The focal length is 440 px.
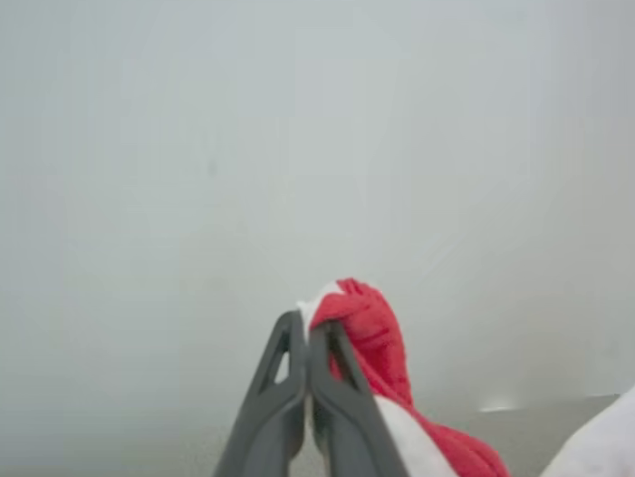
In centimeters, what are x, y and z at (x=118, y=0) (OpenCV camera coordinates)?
(-22.1, -26.3, 50.6)

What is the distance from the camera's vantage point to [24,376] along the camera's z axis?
1.817 feet

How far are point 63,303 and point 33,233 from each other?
9.6cm

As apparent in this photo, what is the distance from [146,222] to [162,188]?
4.9cm

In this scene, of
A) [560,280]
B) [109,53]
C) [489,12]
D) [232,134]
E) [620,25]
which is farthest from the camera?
[560,280]

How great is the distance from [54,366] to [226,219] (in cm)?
30.8

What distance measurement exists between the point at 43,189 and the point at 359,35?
439 mm

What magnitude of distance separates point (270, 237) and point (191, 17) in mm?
283

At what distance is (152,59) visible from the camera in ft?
1.747

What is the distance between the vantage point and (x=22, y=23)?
479 mm

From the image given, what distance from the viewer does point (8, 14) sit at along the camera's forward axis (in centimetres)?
47.2

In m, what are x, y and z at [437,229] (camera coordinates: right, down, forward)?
(0.190, -0.012, 0.729)

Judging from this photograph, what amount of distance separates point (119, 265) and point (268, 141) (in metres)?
0.254

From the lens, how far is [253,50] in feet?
1.864

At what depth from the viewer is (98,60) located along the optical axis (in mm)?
513

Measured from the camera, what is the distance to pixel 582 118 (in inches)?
30.35

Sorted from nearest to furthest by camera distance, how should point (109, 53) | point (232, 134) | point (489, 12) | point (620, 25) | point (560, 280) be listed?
point (109, 53) → point (232, 134) → point (489, 12) → point (620, 25) → point (560, 280)

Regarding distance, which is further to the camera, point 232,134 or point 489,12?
point 489,12

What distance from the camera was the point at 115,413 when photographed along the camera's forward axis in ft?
2.002

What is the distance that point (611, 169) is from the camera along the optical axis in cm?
82.4

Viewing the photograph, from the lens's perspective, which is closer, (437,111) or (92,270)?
(92,270)

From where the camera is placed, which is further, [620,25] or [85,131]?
[620,25]

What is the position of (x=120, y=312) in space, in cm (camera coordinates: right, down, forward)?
(-26.6, 10.0, 58.1)
